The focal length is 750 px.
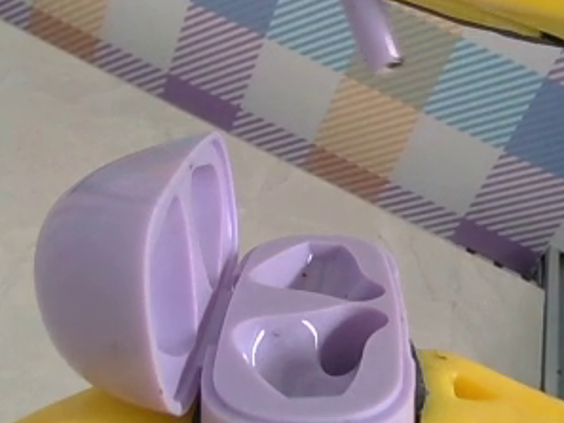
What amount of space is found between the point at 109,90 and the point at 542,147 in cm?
42.3

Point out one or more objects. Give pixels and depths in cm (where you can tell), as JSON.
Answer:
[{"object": "lid", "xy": [118, 268], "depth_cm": 6.5}, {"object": "lilac charging case", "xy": [297, 399]}]

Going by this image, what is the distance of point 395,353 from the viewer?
0.07 metres

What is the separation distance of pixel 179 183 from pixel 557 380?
603mm

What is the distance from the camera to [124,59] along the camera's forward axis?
817mm

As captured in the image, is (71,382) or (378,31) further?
(71,382)

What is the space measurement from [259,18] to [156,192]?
696mm

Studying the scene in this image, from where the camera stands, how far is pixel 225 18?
2.465 feet

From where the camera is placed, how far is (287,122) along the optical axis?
790mm

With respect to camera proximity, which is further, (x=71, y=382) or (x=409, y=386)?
(x=71, y=382)

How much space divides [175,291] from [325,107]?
0.70 m

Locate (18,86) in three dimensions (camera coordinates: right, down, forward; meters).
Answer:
(-0.240, -0.115, 0.677)

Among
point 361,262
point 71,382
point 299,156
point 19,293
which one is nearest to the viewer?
point 361,262

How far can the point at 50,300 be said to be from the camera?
0.07 m

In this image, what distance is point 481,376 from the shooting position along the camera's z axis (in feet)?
0.27

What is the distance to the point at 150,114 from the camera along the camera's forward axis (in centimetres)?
71.1

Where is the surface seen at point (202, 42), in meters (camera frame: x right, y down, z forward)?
(-0.084, -0.178, 0.775)

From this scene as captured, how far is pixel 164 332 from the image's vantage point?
0.07 m
